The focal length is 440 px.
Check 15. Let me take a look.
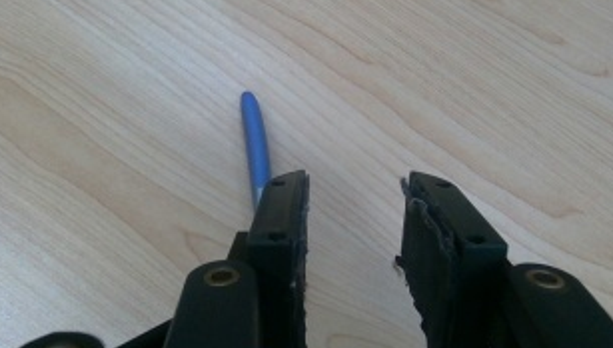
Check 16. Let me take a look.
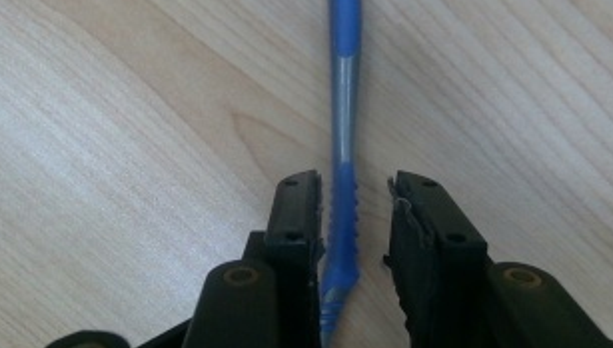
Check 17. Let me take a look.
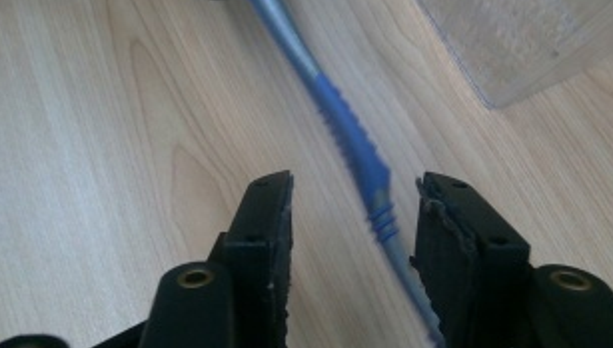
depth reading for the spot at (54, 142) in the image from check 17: 188 millimetres.
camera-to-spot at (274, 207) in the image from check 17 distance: 87 millimetres.
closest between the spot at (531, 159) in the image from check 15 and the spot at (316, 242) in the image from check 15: The spot at (316, 242) in the image from check 15.
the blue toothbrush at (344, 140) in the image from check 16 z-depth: 135 millimetres.
